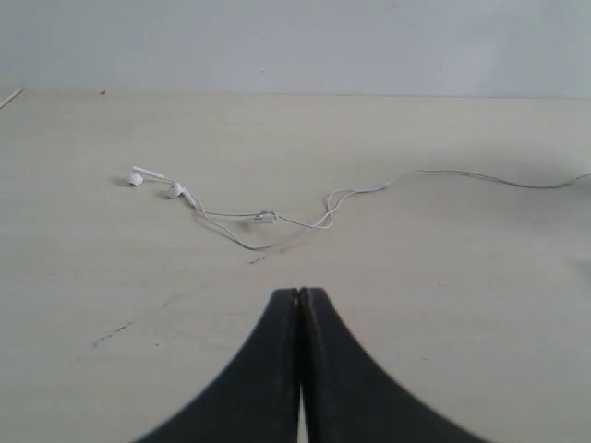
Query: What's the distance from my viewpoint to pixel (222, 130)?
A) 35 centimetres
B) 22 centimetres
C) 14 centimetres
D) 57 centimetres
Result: D
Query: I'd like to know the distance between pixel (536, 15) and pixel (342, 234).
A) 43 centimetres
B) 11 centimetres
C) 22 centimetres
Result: A
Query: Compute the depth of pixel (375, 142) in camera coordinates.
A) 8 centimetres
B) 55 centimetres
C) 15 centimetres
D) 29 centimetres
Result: B
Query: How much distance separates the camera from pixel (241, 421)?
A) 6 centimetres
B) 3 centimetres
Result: A
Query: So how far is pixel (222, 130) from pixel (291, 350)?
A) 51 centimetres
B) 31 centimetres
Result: A
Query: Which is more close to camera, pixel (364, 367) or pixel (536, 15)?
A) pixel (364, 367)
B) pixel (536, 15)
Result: A
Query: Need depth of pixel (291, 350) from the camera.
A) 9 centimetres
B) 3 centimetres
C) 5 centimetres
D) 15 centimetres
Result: A
